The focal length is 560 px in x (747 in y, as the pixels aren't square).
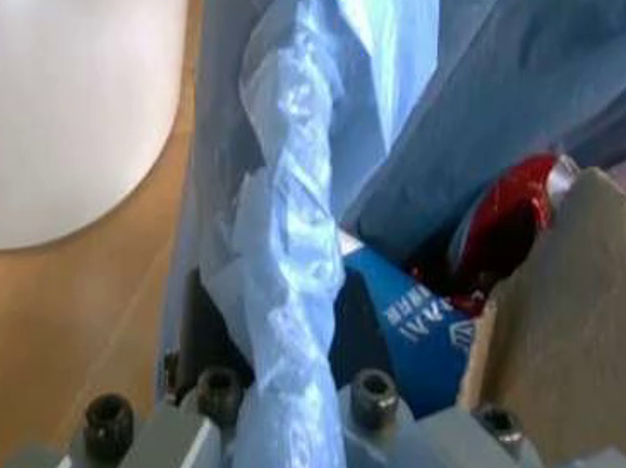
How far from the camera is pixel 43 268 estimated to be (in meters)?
0.473

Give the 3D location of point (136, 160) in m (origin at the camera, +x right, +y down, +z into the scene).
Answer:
(-0.158, -0.050, 0.481)

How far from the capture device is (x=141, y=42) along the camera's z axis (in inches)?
15.85

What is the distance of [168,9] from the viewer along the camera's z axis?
1.371 feet

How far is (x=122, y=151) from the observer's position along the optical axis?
457 millimetres

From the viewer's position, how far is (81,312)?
46.9 centimetres

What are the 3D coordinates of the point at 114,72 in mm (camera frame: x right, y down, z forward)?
(-147, -90, 396)

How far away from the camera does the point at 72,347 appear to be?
0.456 metres

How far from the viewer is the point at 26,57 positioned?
340 millimetres

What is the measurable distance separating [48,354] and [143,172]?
15.0 centimetres

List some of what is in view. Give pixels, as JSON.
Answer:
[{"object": "blue wrapper", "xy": [403, 328]}, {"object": "red wrapper", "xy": [506, 208]}, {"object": "trash bin", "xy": [258, 179]}]

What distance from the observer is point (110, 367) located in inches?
18.03
